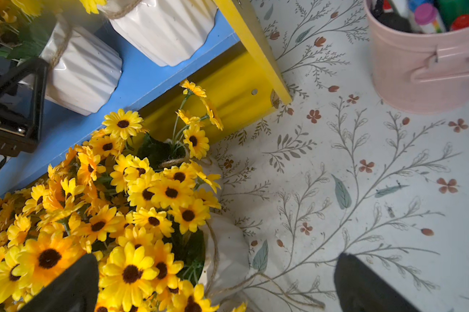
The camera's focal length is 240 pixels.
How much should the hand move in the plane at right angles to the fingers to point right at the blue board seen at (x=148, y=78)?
Left 0.084m; up 0.014m.
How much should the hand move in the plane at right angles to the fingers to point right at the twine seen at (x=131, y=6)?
Left 0.074m; up 0.083m.
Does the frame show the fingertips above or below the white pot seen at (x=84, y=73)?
Below.
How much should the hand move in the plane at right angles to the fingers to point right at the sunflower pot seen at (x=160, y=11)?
Left 0.053m; up 0.080m.
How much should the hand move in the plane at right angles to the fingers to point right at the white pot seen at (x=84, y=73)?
Left 0.158m; up 0.017m.
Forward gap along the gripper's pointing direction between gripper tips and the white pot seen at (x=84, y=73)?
About 0.214m.
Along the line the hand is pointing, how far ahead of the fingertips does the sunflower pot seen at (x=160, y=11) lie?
About 0.160m.
